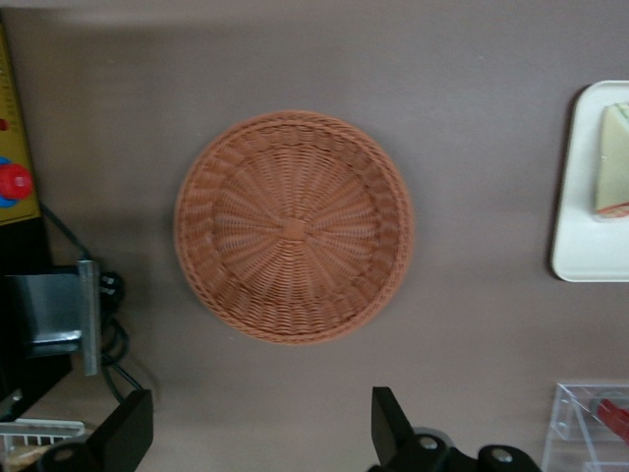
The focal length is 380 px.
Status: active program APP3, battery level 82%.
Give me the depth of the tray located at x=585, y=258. About 0.533 m from the camera.
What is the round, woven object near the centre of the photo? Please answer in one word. Basket
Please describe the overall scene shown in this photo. A round, reddish-brown wicker basket rests empty on a plain grey surface. To the right are a white plate holding a pale wedge-shaped item and a clear container with a red object, while the left side shows black and metallic equipment with a yellow panel and a red button. Dark gripper parts are visible along the bottom edge.
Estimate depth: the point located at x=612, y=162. Somewhere near 0.503 m.
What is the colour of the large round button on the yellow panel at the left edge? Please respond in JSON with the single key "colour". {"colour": "red"}
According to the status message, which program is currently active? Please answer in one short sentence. The active program is APP3.
